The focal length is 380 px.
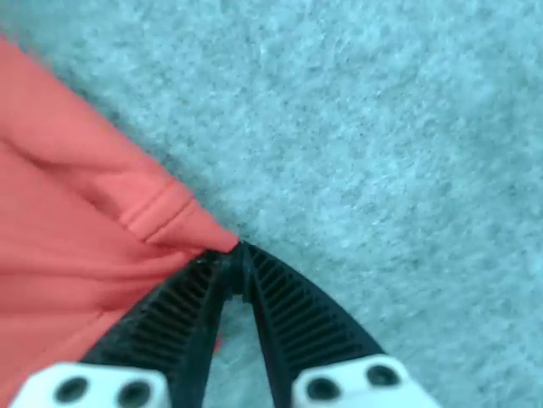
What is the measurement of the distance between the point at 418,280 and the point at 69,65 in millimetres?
126

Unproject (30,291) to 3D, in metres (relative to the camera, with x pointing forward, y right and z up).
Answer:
(0.113, -0.069, -0.027)

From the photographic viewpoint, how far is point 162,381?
7.5 cm

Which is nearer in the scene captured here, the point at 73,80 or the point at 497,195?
the point at 73,80

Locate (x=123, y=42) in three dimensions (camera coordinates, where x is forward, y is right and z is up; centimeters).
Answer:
(10.3, -3.8, 4.1)

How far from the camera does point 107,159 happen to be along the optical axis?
0.10m

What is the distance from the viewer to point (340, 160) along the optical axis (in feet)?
0.39

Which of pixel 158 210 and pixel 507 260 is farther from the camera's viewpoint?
pixel 507 260

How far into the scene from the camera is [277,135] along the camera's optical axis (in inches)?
4.47

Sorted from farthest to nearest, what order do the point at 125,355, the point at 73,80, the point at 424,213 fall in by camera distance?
the point at 424,213 → the point at 73,80 → the point at 125,355

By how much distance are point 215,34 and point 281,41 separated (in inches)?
0.71

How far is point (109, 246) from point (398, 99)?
9.5cm

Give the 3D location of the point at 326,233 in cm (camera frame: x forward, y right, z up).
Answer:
(12.4, 1.9, -1.1)

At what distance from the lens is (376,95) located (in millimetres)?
113

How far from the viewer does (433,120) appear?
0.383ft

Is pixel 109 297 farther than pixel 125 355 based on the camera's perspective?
Yes

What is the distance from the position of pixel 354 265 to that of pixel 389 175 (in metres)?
0.03

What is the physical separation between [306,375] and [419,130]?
0.259 ft

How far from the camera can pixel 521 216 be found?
0.422 ft

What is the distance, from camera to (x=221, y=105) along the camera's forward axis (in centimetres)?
11.0

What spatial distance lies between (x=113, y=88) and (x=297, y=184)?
59 mm

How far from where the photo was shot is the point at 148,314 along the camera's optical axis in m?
0.09

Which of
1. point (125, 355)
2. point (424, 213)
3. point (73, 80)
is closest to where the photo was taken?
point (125, 355)
